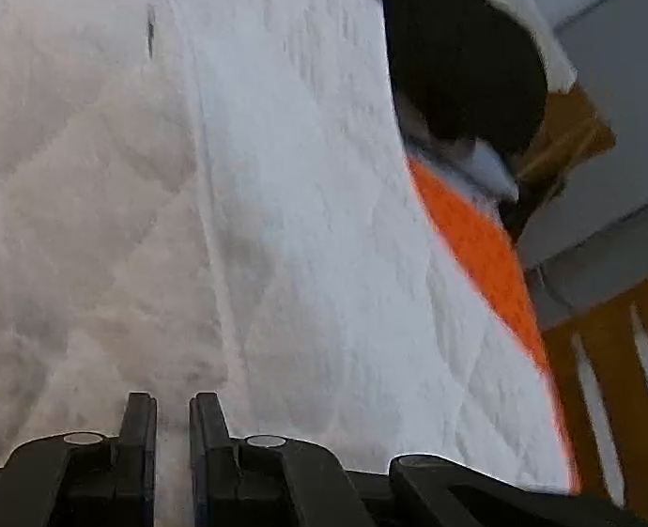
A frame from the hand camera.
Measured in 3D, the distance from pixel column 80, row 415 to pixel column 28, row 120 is 86 mm.
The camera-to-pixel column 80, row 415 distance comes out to 153 mm.
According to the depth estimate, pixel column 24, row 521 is 74 mm from the camera.
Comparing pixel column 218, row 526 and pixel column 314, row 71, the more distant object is pixel column 314, row 71.
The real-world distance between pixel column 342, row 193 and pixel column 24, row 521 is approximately 272 mm.
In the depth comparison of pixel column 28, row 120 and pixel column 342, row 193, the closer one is pixel column 28, row 120.
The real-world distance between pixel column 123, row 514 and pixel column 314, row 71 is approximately 303 mm.
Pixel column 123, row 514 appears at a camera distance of 95 mm.
